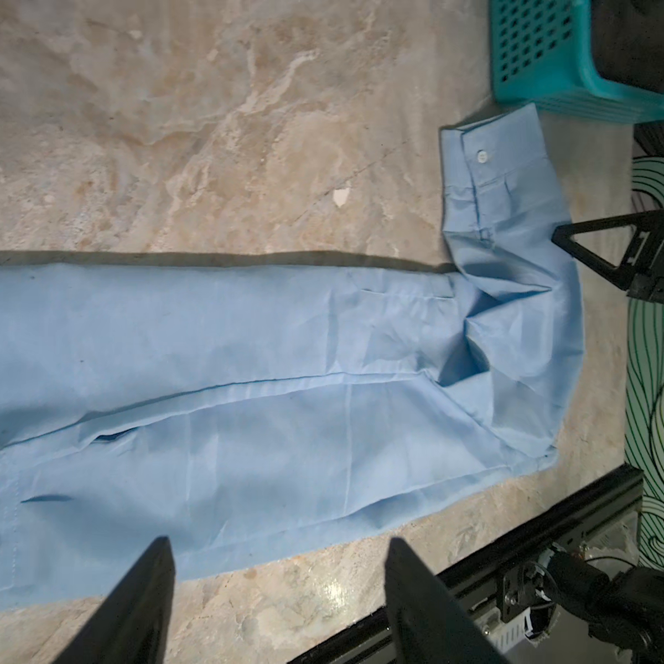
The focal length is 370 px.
For the fingertips to be even with the tiny white chip at [341, 197], the arm must advance 295 mm.
The Euclidean distance from the gripper fingertips to the small round white button at [481, 155] is 436 mm.
Measured sideways from the fingers, the position of the tiny white chip at [341, 197] is 61 mm to the right.
In this camera frame, the fingers aim at the tiny white chip at [341, 197] once they move up.
